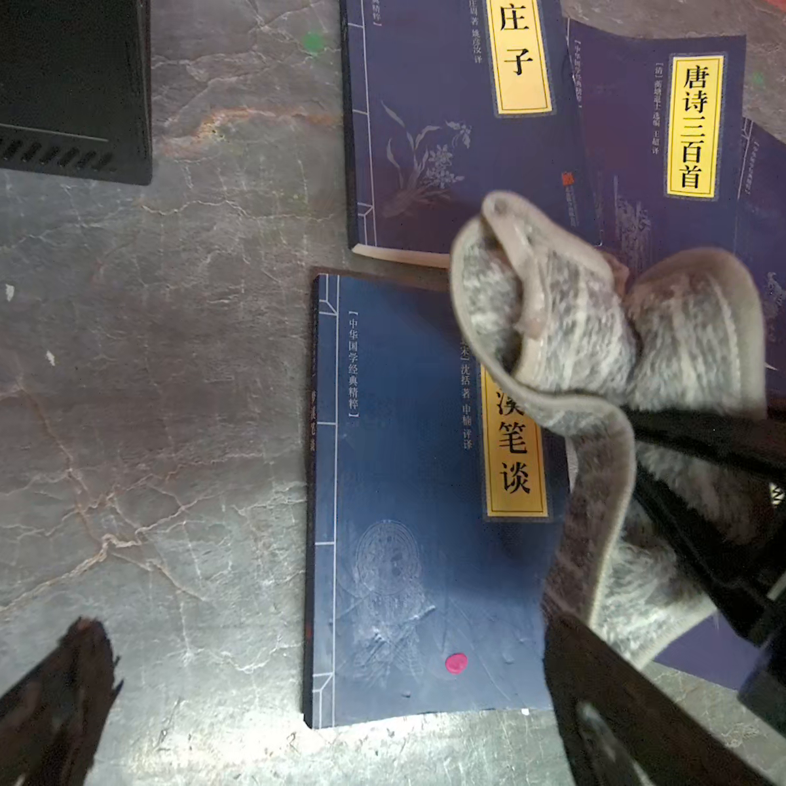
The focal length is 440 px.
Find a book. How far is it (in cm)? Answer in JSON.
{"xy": [458, 86], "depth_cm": 24.6}
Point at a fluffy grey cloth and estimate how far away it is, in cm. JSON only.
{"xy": [598, 348], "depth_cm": 14.8}
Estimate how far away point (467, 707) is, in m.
0.209
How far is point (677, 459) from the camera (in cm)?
14.6
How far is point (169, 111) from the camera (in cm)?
20.9
